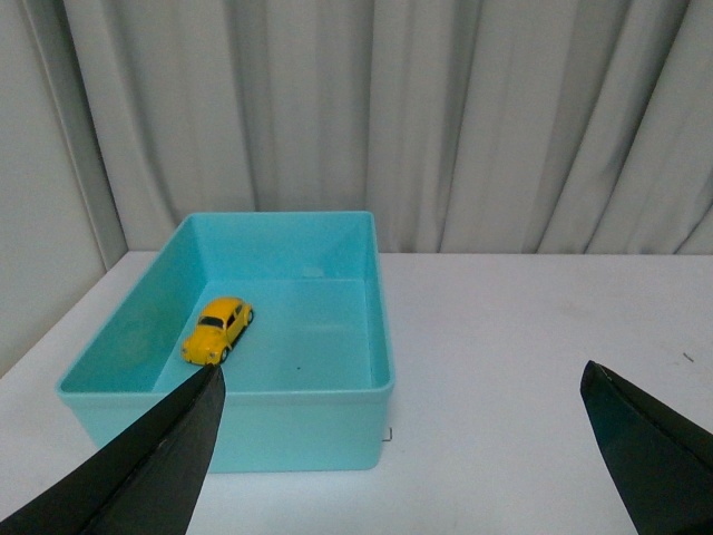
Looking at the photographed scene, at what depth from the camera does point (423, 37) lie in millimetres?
517

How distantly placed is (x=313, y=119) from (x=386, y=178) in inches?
4.88

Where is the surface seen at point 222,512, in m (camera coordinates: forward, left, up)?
(0.336, 0.102, -0.181)

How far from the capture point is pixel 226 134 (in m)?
0.57

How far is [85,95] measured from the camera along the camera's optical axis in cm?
56.8

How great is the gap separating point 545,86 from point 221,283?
492mm

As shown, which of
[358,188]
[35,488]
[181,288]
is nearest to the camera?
[35,488]

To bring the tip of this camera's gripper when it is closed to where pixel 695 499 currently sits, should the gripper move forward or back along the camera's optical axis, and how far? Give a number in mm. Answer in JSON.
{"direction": "back", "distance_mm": 30}

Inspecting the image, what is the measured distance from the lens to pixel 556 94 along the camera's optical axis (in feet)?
1.81

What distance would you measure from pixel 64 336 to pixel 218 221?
0.732ft

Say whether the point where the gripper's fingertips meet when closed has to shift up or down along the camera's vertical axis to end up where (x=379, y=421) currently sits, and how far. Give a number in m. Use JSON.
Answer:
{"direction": "down", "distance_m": 0.087}

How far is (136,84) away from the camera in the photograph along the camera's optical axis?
55.4cm

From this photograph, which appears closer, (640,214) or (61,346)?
(61,346)

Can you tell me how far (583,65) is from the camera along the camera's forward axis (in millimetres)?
552

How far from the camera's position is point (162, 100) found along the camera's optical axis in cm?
56.6

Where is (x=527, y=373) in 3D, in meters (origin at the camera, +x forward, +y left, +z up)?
(0.470, -0.182, -0.106)

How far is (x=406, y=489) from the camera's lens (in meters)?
0.36

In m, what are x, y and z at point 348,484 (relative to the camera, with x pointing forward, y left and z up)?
(0.359, 0.006, -0.170)

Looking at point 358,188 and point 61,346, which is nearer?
point 61,346

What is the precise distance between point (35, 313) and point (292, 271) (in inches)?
12.04

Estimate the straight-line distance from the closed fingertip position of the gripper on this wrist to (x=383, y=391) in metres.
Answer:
0.21

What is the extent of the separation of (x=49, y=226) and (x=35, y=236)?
0.02 meters

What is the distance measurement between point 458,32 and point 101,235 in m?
0.54

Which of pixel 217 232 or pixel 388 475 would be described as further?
pixel 217 232

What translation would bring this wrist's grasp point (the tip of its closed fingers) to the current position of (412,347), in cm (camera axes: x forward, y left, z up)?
(40.6, -5.6, -6.2)

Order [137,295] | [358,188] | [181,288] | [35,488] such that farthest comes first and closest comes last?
[358,188]
[181,288]
[137,295]
[35,488]

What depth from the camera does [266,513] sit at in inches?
13.24
